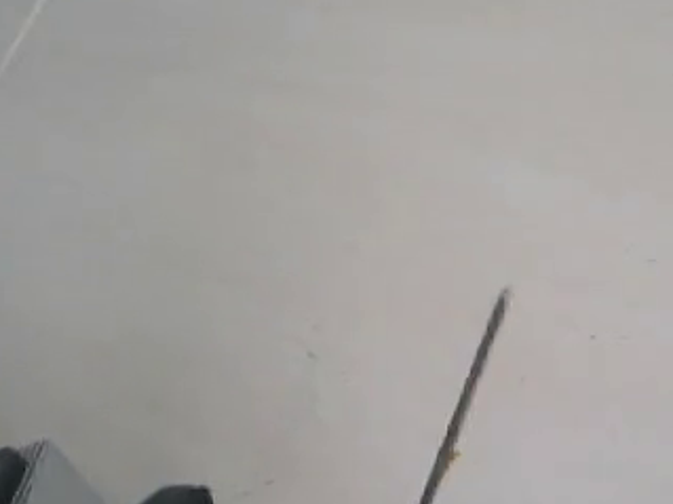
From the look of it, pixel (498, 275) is 45 centimeters from the camera.
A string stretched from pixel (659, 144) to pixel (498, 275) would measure 9 centimeters.
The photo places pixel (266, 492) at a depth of 48 centimeters.
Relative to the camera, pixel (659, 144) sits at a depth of 43 centimeters.
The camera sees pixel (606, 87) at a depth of 46 centimeters.
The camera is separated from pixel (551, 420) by 40 centimeters.
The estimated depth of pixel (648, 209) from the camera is 41 centimeters.
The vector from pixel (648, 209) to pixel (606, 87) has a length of 7 centimeters.
